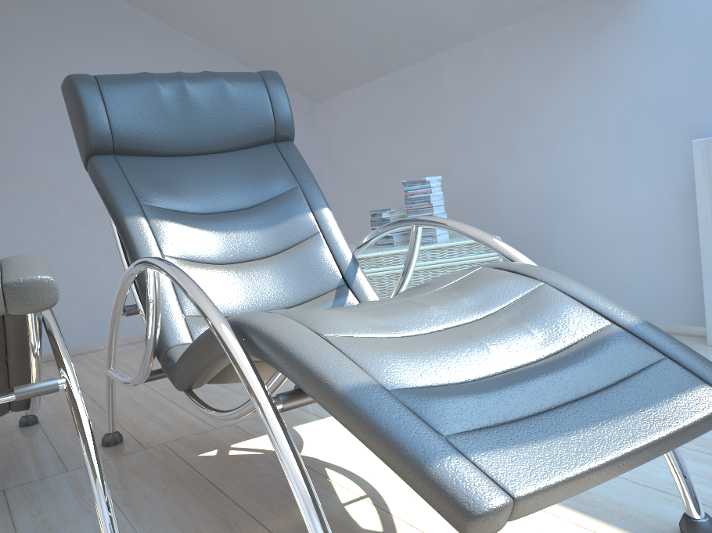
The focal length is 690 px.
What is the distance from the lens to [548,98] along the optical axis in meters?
3.36

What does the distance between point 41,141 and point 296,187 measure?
2.66 metres

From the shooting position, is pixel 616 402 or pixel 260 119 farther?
pixel 260 119

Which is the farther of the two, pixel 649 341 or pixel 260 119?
pixel 260 119

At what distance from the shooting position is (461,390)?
1079 mm

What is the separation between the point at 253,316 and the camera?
4.16ft

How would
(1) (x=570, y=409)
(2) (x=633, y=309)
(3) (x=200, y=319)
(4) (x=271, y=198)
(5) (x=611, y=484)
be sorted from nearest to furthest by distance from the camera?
(1) (x=570, y=409), (5) (x=611, y=484), (3) (x=200, y=319), (4) (x=271, y=198), (2) (x=633, y=309)

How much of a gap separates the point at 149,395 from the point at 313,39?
2.38 metres

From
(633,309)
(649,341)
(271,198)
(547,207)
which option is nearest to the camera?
(649,341)

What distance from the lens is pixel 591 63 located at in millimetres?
3124

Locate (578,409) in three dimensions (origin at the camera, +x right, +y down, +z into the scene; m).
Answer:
(0.34, 0.22, 1.07)

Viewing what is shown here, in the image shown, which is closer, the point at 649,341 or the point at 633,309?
the point at 649,341

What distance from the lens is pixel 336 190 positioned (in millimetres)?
5205

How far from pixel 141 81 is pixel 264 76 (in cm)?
44

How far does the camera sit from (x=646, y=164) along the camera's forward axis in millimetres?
2965

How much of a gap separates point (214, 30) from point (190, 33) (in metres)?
0.24

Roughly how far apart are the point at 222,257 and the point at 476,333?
104 centimetres

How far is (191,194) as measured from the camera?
218 cm

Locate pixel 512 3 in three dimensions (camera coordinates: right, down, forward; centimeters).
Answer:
(74, -124, 331)

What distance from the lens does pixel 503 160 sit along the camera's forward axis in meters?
3.68

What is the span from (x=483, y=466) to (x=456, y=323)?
44 centimetres

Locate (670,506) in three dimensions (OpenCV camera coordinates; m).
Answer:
(0.68, 0.52, 1.49)

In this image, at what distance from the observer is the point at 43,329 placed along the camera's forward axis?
4.28m
